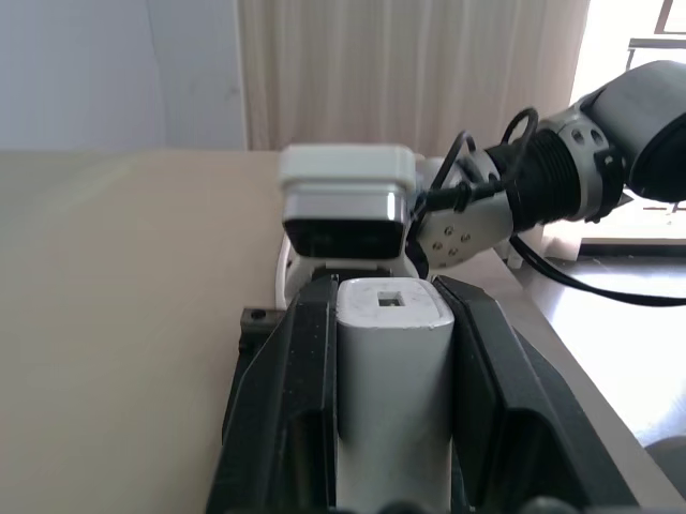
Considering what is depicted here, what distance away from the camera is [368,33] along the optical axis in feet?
3.641

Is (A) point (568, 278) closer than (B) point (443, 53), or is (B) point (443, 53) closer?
(A) point (568, 278)

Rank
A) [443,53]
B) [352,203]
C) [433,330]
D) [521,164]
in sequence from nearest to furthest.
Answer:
[433,330] → [352,203] → [521,164] → [443,53]

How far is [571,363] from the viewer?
23.6 cm

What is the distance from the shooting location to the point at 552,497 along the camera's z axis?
58 mm

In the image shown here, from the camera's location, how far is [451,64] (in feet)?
3.749

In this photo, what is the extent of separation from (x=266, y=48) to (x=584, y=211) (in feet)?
3.659

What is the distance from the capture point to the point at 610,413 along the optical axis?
20.2cm

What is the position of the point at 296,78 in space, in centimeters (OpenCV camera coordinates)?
(-13.2, -50.6, 118.2)

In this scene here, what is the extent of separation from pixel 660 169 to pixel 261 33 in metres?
1.139

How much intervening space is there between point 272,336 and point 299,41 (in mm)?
1222

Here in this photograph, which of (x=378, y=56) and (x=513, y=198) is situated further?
(x=378, y=56)

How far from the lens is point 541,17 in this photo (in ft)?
3.627

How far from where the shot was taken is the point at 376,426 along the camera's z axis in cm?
7.6

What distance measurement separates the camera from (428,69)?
45.18 inches

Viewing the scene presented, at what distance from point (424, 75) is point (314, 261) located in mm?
1129

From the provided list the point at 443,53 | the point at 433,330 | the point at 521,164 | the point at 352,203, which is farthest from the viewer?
the point at 443,53

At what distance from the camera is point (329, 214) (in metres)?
0.133

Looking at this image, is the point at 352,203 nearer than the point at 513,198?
Yes

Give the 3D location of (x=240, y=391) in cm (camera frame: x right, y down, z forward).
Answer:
(-1.5, 2.0, 6.3)

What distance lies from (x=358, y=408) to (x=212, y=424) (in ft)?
0.457

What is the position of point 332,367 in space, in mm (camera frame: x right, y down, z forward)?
(-2, 17, 65)

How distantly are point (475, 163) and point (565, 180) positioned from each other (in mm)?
52
